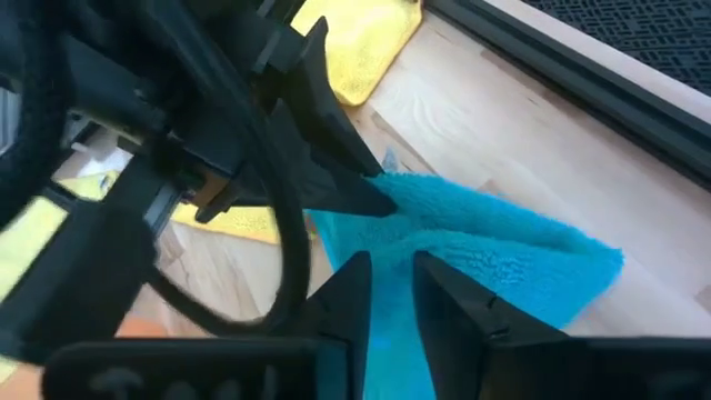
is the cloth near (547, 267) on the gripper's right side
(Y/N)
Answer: Y
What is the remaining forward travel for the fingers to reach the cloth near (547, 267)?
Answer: 0.04 m
